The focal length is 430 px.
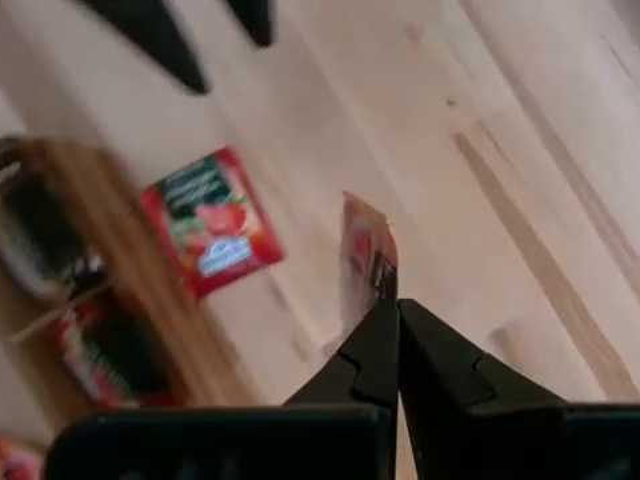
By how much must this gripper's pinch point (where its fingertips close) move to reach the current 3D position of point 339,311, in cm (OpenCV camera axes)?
(-0.9, 2.4, 15.5)

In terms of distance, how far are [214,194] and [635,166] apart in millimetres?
247

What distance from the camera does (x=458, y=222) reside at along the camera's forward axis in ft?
0.82

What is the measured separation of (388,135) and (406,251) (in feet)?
0.23

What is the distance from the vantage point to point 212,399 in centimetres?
23.8

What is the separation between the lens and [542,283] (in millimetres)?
243

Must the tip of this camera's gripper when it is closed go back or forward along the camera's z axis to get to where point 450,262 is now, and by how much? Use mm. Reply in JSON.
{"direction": "forward", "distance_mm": 143}

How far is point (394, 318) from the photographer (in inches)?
3.54

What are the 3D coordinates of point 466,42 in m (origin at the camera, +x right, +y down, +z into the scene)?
(0.085, -0.115, 0.244)

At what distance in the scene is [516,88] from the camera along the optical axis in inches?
9.45

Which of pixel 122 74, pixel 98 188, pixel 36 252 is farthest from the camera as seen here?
pixel 122 74

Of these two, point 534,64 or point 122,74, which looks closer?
point 534,64

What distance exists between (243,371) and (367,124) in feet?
0.56

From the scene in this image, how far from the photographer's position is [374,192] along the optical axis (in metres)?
0.26

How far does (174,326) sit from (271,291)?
5.8 centimetres

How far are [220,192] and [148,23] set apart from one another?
0.14 metres

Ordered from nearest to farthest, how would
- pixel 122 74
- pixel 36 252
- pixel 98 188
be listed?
pixel 36 252
pixel 98 188
pixel 122 74

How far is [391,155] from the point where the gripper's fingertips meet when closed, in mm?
163

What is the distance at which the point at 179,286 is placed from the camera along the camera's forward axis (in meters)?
0.27

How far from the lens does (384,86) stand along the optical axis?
25.3 centimetres

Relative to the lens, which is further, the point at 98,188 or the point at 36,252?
the point at 98,188

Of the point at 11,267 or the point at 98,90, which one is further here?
the point at 98,90

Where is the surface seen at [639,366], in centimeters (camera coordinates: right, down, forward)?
(18.8, 7.4, 23.5)

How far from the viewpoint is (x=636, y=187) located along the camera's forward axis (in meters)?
0.23

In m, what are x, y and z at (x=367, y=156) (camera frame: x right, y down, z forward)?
(0.029, -0.049, 0.256)

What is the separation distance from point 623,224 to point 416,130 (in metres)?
0.13

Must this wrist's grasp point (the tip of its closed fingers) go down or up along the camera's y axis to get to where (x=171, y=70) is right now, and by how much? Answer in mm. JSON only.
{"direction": "up", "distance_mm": 77}
